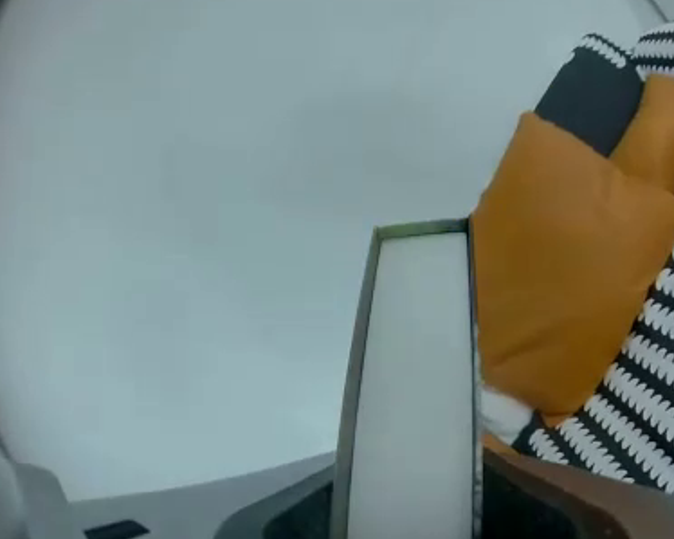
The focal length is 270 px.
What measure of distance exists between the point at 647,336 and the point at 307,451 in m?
0.915

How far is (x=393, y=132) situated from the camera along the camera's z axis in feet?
1.887

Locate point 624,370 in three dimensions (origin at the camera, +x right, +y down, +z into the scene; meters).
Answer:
(0.464, 0.153, 0.263)

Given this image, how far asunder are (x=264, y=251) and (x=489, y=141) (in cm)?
57.6

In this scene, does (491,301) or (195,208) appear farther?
(195,208)

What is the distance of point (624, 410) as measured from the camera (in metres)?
0.232

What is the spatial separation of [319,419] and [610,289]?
2.519 feet

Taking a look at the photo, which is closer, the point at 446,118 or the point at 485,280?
the point at 485,280

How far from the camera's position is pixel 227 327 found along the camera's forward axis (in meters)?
0.698

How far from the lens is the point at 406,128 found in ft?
1.870

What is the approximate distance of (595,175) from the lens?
1.055ft

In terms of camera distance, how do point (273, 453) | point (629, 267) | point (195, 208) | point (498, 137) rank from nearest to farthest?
point (629, 267), point (498, 137), point (195, 208), point (273, 453)

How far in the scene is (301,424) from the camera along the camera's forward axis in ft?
2.395

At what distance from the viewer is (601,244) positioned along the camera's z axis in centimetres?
30.3

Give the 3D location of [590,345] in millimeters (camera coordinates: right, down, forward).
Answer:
(404, 112, 303)

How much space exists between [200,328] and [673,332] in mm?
993

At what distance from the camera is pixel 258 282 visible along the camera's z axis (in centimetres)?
67.0

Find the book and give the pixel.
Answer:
(411, 451)
